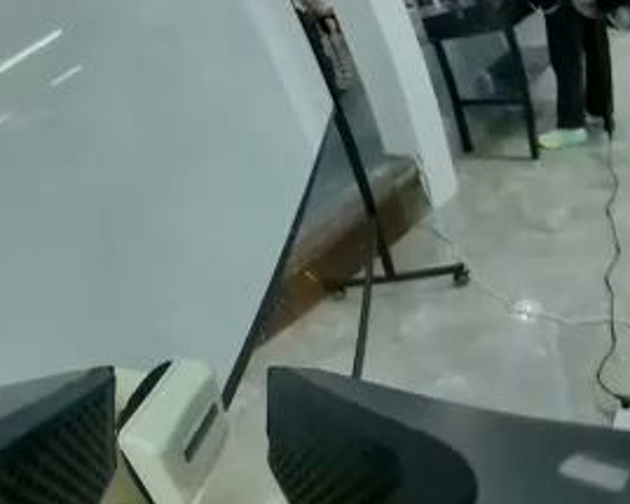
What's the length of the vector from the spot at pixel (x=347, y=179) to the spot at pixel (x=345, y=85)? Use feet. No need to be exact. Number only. 7
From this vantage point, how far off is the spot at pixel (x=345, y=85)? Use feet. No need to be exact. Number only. 11
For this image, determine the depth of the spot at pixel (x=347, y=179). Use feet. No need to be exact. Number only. 6
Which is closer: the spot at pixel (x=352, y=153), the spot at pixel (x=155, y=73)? spot at pixel (x=155, y=73)
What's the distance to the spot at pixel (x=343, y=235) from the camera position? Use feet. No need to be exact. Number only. 5
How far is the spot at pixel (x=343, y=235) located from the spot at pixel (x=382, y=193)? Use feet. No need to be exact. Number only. 1
